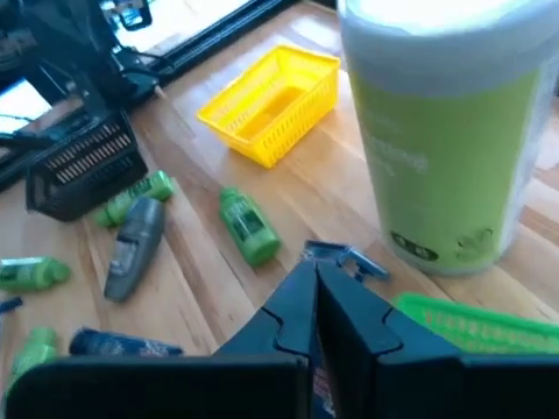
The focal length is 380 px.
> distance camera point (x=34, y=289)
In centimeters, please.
I'd estimate 44.2cm.
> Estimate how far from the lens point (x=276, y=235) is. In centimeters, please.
It's about 36.0cm away.
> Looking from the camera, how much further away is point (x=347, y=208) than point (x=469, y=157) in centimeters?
Estimated 17.9cm.
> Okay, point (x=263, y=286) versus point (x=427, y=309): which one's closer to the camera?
point (x=427, y=309)
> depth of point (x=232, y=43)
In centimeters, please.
Roughly 66.1cm from the viewpoint.
